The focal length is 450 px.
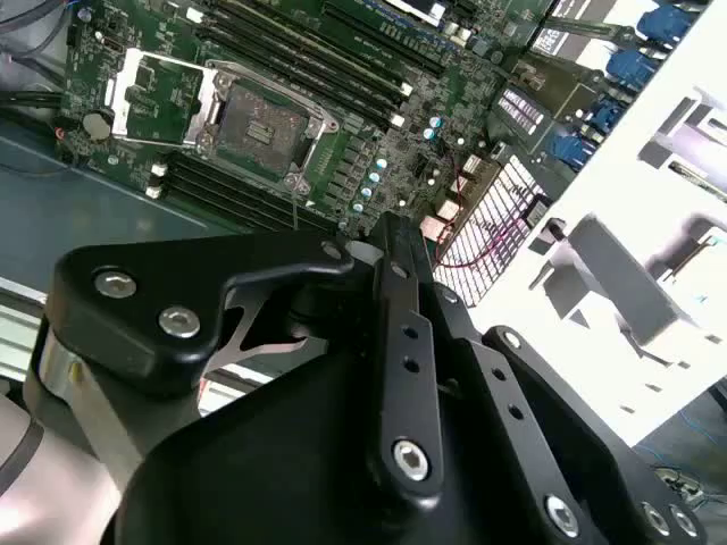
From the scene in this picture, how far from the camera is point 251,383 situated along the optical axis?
0.857 ft

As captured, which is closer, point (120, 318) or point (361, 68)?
point (120, 318)

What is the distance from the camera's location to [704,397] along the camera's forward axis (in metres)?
1.616

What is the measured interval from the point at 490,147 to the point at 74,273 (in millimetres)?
310

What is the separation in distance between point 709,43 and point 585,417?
160 millimetres

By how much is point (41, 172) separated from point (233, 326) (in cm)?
33.1

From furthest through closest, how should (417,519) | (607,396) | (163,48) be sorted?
(607,396)
(163,48)
(417,519)

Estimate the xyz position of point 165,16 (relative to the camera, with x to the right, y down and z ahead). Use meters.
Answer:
(-0.133, -0.172, 0.301)

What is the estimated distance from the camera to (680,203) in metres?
0.372

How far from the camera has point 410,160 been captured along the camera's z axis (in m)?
0.346

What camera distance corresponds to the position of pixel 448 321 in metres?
0.110

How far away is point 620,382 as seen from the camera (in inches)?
19.24

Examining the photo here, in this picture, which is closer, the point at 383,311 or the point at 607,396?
the point at 383,311

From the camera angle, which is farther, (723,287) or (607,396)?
(607,396)

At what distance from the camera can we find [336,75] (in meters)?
0.315

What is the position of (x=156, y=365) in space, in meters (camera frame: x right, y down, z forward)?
(-0.031, 0.014, 0.067)

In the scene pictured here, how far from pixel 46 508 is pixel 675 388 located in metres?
0.625

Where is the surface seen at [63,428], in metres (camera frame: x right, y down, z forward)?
(-0.056, 0.030, 0.084)

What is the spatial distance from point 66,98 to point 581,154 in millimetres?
353

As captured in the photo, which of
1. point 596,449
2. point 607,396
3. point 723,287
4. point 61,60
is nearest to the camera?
point 596,449

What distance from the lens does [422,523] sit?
6.2 centimetres

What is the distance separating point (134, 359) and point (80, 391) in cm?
1.6

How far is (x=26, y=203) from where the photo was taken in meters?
0.303
